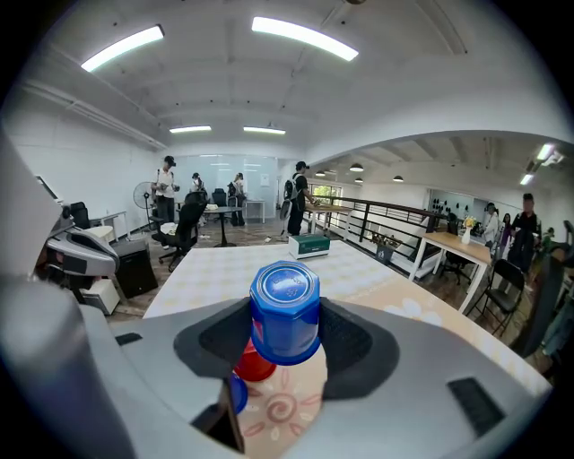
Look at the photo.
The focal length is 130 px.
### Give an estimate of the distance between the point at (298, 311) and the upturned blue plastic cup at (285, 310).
9 millimeters

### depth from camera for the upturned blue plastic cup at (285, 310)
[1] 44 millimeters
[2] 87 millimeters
2

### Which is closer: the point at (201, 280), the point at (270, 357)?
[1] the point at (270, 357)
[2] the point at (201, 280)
1

